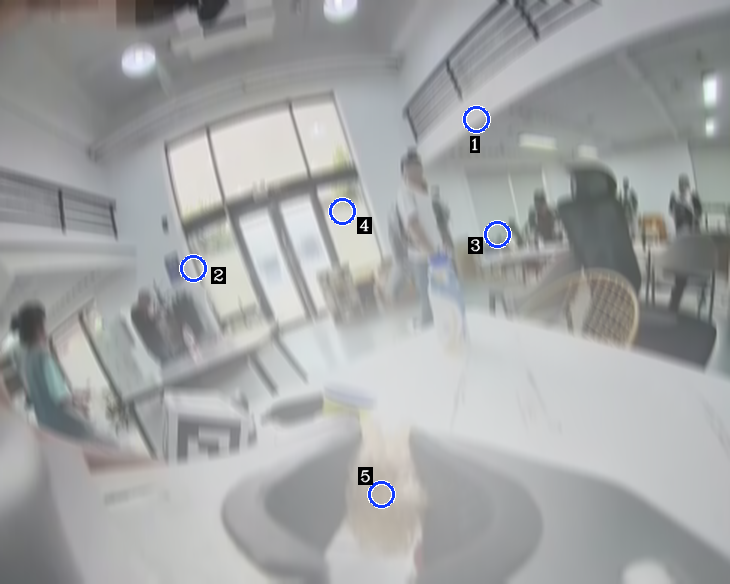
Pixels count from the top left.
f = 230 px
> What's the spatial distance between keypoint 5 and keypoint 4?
453 cm.
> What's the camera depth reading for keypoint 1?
258 cm.
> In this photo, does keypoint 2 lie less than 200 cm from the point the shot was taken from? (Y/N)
N.
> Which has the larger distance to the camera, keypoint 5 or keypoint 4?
Keypoint 4.
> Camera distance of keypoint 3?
462 cm.
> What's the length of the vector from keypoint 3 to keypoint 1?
275 cm.
